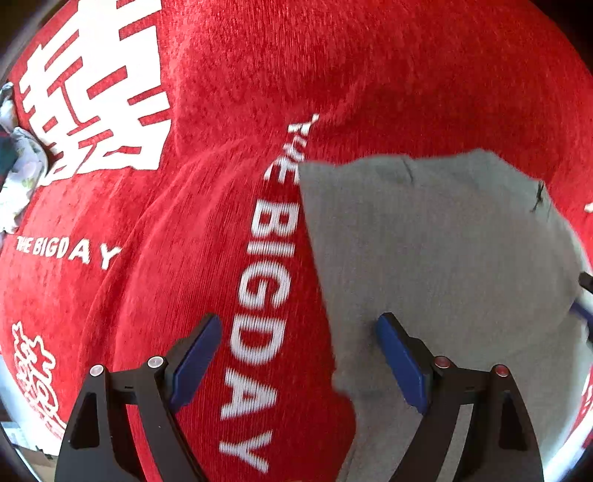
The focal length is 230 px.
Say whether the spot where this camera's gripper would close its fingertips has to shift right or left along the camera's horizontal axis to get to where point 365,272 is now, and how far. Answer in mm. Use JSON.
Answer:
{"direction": "right", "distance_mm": 39}

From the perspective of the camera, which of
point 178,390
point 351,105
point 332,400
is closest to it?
point 178,390

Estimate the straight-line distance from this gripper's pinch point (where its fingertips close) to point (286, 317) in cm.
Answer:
1.0

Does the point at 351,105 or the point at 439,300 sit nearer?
the point at 439,300

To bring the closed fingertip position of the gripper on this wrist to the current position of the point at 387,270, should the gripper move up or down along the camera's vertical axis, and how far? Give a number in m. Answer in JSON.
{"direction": "up", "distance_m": 0.024}

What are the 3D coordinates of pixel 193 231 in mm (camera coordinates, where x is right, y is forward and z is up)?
(-82, 167, 17)

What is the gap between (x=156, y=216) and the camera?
0.19 m

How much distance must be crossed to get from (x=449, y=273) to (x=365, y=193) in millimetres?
81

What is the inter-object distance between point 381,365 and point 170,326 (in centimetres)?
13.9

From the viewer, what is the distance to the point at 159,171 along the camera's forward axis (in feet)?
0.73

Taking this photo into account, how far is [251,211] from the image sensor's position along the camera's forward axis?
167mm

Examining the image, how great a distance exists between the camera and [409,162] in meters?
0.17

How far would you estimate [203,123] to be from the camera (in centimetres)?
20.2

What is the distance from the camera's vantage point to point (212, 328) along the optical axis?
0.10 meters

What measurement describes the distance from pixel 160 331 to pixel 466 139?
12.55 inches

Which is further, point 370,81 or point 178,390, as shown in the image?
point 370,81

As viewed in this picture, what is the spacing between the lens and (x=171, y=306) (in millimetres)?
144

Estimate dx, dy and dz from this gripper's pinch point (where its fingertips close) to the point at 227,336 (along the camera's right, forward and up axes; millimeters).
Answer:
(-44, 1, -18)

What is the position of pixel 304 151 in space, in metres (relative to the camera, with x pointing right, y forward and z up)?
(0.007, 0.193, 0.091)

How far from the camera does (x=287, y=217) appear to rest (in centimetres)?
16.4

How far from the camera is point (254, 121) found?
0.20 m

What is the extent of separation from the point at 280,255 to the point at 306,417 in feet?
0.35

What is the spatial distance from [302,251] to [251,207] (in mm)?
53

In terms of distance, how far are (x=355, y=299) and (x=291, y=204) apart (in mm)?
86

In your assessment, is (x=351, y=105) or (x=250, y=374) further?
(x=351, y=105)

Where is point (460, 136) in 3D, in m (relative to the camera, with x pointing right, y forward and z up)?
(0.160, 0.161, 0.114)

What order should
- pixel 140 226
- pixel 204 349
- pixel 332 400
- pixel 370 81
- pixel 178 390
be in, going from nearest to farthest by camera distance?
1. pixel 178 390
2. pixel 204 349
3. pixel 332 400
4. pixel 370 81
5. pixel 140 226
